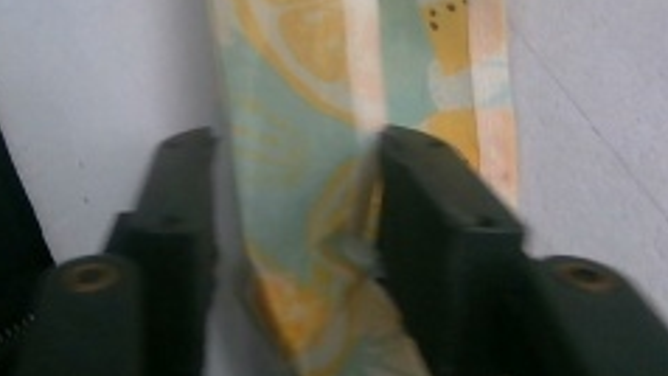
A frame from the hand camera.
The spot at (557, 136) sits 131 mm from the camera.
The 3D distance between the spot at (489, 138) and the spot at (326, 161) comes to 45 mm.
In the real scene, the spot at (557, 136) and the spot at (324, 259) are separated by 63 mm, point to point.
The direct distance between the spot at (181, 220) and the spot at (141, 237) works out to 5 mm.
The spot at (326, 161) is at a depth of 96 mm.
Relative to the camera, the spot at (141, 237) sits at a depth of 70 mm.
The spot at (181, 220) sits 73 mm from the camera.
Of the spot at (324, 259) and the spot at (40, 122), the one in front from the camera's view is the spot at (324, 259).
